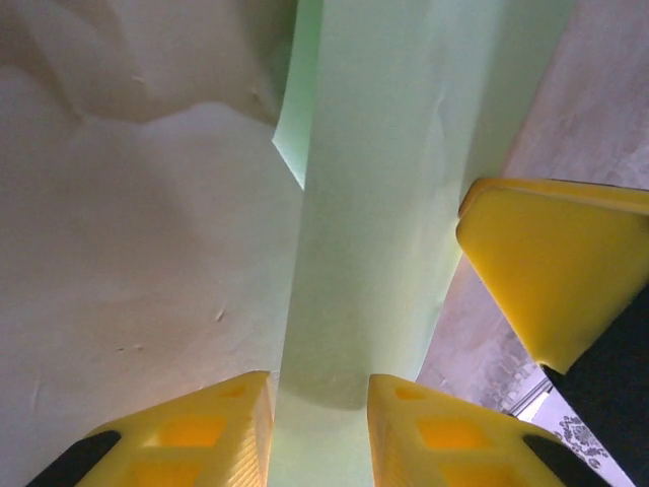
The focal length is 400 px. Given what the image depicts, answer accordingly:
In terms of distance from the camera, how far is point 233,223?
0.245 feet

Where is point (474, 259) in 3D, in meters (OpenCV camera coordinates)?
(0.035, 0.003, 0.089)

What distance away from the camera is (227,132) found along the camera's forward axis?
0.214 feet

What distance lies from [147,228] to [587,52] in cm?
16.0

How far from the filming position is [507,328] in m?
0.253

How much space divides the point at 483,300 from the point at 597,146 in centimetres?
9.9

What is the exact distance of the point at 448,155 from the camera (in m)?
0.108

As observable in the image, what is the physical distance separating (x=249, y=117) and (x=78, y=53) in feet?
0.085

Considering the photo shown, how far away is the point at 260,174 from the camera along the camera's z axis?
73 millimetres

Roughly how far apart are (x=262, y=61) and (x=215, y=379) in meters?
0.068

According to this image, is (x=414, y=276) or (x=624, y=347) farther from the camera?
(x=414, y=276)

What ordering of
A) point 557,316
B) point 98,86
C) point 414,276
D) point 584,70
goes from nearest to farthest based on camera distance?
point 98,86 → point 557,316 → point 414,276 → point 584,70

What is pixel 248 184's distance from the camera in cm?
7.3

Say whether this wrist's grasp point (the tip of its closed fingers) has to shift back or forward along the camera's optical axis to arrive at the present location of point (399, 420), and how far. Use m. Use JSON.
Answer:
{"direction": "back", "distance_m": 0.025}

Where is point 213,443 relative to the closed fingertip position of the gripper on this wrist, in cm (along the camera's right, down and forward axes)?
(-2.0, 0.1, -2.2)

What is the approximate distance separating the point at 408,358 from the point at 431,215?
65 mm

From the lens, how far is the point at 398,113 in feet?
0.286

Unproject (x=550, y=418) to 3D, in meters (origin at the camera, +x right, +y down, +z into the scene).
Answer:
(0.366, 0.270, 0.622)

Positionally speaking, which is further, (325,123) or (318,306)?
(318,306)

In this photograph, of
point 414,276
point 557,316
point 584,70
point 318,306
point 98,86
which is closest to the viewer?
point 98,86

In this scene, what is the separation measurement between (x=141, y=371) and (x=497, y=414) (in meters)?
0.067

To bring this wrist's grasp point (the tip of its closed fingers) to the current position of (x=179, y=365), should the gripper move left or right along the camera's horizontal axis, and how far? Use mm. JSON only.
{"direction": "left", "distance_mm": 29}

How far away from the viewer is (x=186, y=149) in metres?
0.062

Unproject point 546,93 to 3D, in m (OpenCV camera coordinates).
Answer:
(0.077, -0.052, 0.134)

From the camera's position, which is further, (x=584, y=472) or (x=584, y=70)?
(x=584, y=70)

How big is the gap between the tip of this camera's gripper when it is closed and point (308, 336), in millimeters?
17

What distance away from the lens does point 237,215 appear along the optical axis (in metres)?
0.074
